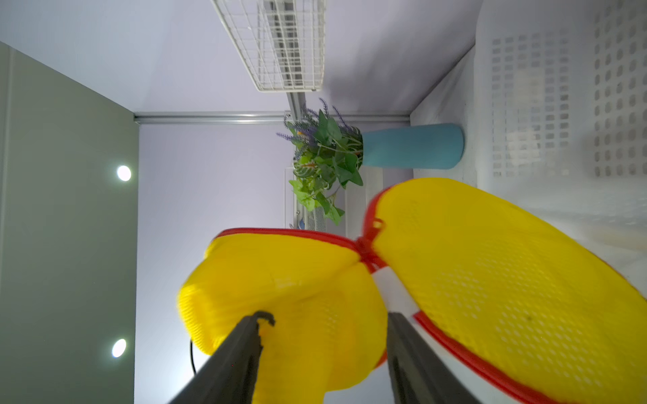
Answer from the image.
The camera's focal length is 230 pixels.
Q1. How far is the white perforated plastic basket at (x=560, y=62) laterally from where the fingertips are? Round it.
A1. 28 centimeters to the right

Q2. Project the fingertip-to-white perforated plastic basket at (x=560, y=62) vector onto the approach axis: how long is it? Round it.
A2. approximately 25 centimeters

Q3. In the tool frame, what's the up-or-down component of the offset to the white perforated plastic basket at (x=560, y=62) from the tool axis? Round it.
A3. 10 centimeters up

